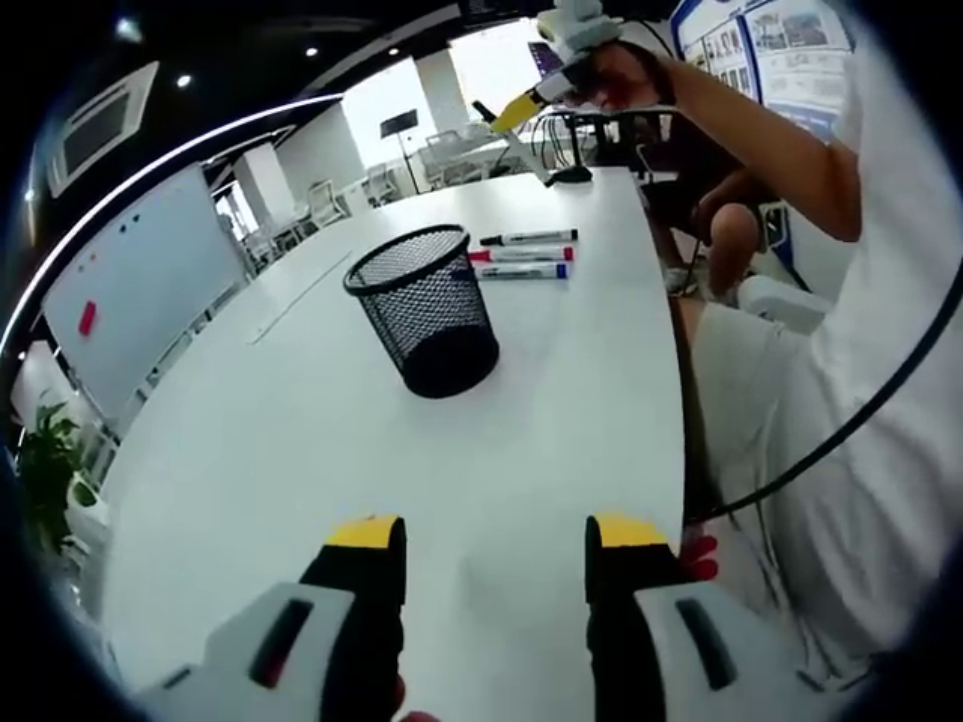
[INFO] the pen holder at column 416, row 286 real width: 7.2 cm
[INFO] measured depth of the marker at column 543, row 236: 37.8 cm
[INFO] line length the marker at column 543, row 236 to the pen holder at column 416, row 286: 26.4 cm
